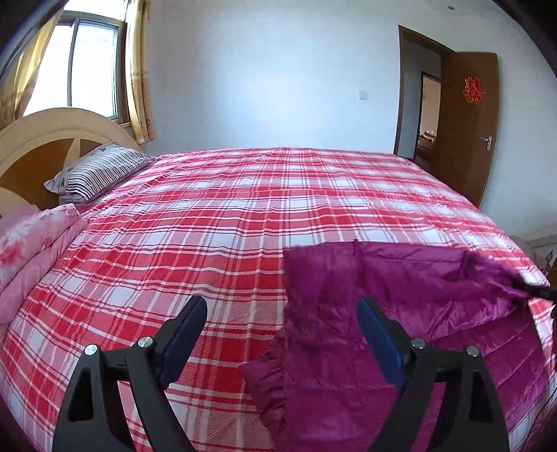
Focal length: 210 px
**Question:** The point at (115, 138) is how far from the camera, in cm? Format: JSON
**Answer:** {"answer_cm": 100}

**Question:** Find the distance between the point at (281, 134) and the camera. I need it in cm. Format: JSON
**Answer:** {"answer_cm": 194}

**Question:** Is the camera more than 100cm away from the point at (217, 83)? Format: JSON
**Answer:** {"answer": true}

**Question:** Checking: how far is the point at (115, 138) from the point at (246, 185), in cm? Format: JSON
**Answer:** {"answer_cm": 116}

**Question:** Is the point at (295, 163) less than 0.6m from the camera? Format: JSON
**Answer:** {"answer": false}

